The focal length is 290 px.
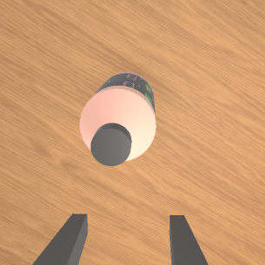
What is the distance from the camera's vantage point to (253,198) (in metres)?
0.411

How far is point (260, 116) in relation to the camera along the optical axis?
0.371 m

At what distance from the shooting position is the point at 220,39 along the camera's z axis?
1.119 ft

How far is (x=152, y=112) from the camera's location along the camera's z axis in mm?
260

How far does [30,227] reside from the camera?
0.445 metres

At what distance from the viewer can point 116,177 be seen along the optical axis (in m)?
0.411

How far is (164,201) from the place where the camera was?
0.420 metres

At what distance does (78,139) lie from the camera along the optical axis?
396mm

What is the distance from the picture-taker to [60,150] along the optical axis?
1.321ft
